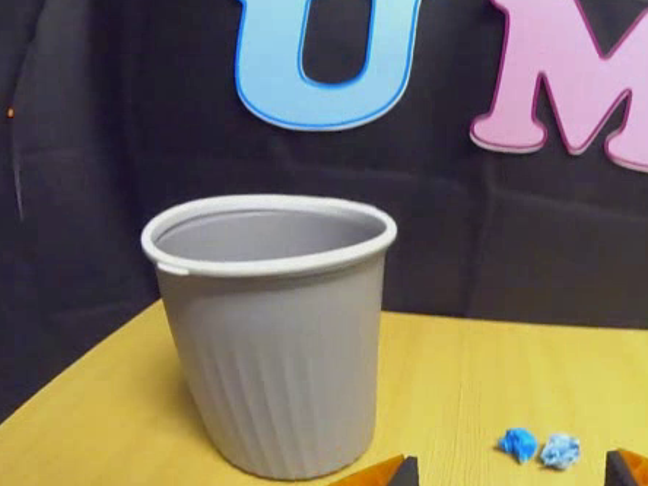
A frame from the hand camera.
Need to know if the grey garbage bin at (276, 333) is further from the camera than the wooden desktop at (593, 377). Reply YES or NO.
NO.
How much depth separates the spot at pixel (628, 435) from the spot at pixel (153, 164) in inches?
12.3
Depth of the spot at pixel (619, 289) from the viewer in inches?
19.2
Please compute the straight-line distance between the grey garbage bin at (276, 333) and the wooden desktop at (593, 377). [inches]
14.5
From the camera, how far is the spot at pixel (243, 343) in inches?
11.5
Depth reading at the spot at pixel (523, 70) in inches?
17.6
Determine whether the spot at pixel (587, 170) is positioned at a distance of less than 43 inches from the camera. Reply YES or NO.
YES.
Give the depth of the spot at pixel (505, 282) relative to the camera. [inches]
21.3
